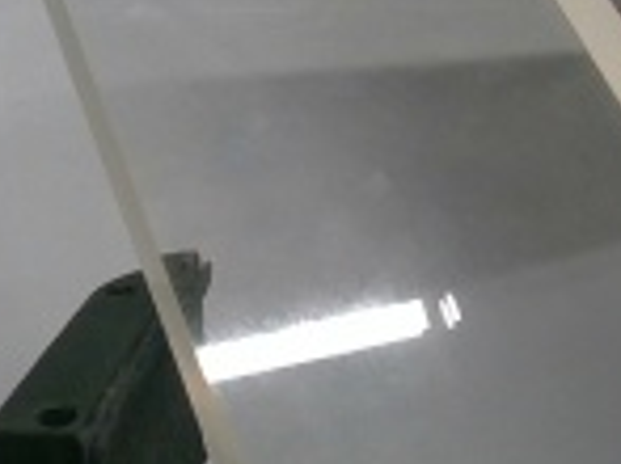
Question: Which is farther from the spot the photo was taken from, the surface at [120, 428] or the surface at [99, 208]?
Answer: Probably the surface at [99, 208].

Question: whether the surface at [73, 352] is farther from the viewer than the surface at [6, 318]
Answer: no

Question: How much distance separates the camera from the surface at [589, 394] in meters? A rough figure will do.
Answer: Somewhere near 0.19m.

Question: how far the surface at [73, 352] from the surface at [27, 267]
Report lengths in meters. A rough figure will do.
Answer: Best guess: 0.09m.

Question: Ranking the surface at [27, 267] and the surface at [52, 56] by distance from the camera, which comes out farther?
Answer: The surface at [52, 56], it's more distant.

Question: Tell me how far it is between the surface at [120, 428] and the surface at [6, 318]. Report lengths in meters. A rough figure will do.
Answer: About 0.10m, straight-line.

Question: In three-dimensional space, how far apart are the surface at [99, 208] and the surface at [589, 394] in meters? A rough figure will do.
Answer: ~0.11m

